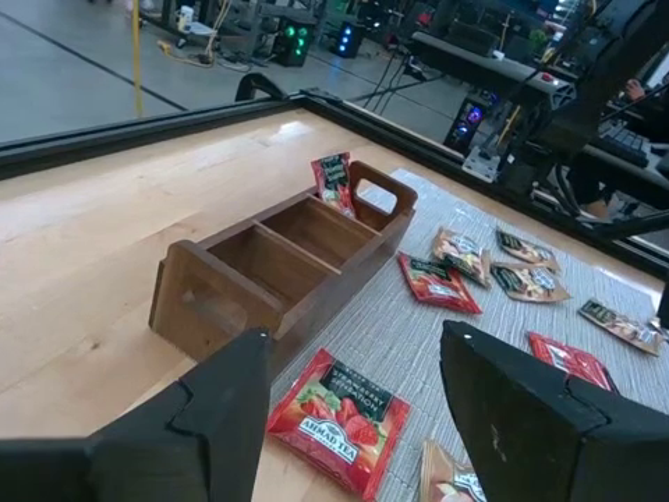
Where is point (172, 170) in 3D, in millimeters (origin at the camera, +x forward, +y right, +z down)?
(428, -157, -77)

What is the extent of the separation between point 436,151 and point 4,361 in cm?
67.5

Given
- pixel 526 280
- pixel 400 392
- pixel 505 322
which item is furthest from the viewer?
pixel 526 280

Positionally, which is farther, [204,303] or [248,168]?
[248,168]

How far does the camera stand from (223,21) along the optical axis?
4.102 meters

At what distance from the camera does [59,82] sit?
2516 mm

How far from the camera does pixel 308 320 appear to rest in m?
0.262

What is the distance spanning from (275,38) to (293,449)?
14.325 feet

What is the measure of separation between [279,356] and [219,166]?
0.945 ft

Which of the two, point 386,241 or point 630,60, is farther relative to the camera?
point 630,60

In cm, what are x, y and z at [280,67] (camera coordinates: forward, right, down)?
(414.6, -49.9, -168.9)

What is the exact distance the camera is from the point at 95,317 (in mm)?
252

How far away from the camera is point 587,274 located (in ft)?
1.906

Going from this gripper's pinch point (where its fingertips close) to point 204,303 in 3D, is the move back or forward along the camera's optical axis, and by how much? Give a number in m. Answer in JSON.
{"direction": "forward", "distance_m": 0.132}

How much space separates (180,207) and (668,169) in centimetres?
34.8

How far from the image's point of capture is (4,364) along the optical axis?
0.687 feet

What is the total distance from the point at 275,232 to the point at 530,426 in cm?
27.7

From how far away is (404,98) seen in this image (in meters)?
3.885

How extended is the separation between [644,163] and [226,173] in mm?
1007

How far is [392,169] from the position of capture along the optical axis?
0.665 metres

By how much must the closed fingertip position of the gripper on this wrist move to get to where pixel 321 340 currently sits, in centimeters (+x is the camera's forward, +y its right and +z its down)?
(19.4, -1.3, 4.0)

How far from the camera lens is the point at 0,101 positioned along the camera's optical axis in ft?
6.912

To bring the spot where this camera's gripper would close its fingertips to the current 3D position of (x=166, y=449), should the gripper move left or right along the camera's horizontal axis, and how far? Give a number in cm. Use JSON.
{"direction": "left", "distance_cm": 2.3}

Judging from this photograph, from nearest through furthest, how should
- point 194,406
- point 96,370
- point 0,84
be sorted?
point 194,406 → point 96,370 → point 0,84

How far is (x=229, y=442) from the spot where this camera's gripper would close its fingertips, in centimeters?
4.7

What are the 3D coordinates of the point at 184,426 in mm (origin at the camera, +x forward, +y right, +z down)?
(59, -20, 23)

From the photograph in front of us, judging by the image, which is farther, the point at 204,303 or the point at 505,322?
the point at 505,322
